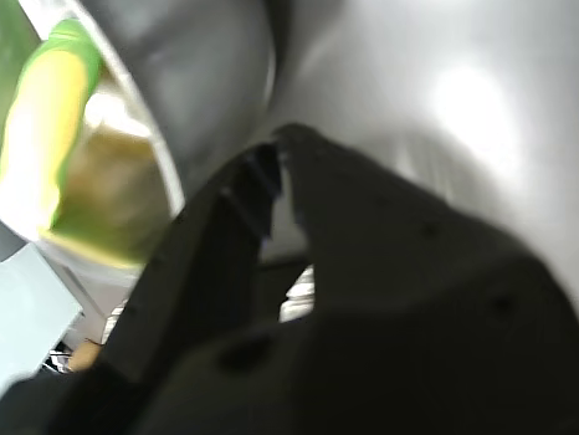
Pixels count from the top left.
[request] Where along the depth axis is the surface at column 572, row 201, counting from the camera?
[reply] 22.0 centimeters
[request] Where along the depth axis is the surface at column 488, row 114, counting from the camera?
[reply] 21.3 centimeters
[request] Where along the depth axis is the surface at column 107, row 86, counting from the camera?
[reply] 29.8 centimeters
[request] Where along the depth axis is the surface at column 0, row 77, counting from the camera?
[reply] 28.6 centimeters
